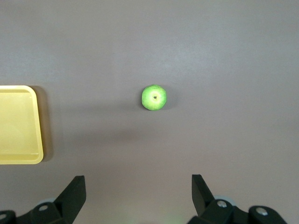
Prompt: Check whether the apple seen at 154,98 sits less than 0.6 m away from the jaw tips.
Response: yes

